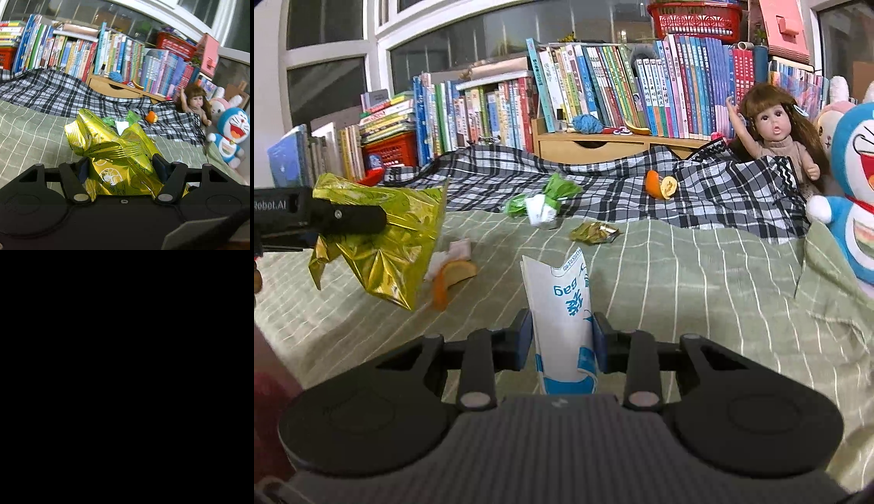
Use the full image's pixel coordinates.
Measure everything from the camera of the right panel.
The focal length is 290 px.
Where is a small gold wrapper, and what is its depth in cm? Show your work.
Position in the image: (595, 232)
Endpoints: (571, 232), (619, 234)
Size in the image = √((619 - 571)² + (234 - 232)²) = 48 px
Actual size ≈ 6.0 cm
Distance from the camera = focal length · actual size / size in the image = 290 · 6.0 / 48 = 36.2 cm
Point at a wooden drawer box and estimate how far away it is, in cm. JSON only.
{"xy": [602, 146], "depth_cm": 58.5}
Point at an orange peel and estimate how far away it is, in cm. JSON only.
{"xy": [655, 185], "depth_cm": 44.9}
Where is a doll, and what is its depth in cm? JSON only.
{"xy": [773, 131], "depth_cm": 35.5}
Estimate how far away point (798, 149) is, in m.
0.345
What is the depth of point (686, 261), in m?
0.295
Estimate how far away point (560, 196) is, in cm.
37.7
